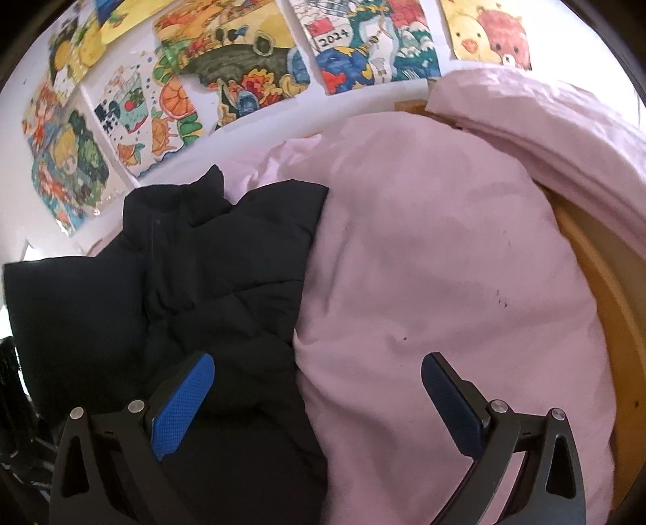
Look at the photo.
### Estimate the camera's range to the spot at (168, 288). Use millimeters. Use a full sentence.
The spot at (168, 288) appears at a camera distance of 243 millimeters.

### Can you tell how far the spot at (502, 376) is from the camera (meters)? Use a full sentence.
Relative to the camera, the spot at (502, 376) sits at a depth of 0.104 meters.

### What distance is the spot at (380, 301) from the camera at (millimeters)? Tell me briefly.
The depth of the spot at (380, 301) is 180 millimeters.

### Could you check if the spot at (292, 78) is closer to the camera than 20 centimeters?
nope

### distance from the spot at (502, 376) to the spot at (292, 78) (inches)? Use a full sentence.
In the real scene, the spot at (502, 376) and the spot at (292, 78) are separated by 22.2 inches, point to point.

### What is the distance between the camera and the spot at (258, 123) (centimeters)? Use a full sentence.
The spot at (258, 123) has a depth from the camera of 45.5 centimeters.

